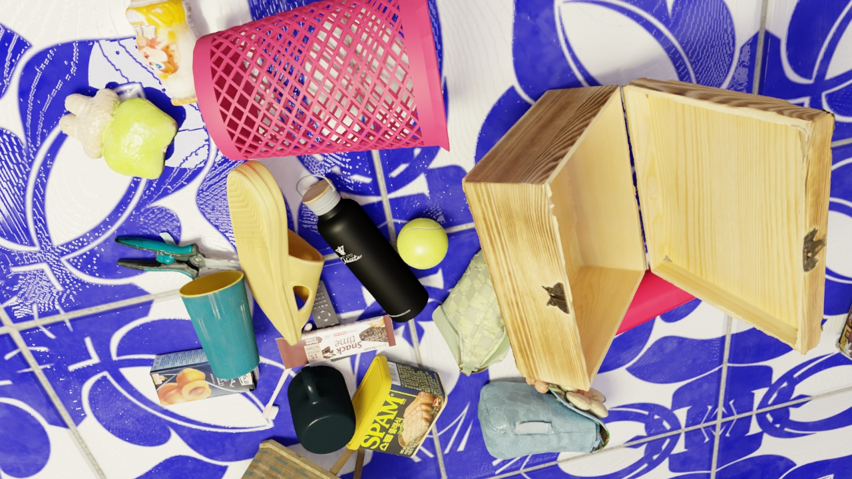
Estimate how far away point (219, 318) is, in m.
0.725
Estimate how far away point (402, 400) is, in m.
0.863
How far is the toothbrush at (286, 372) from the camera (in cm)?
87.3
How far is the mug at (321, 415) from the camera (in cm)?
84.6
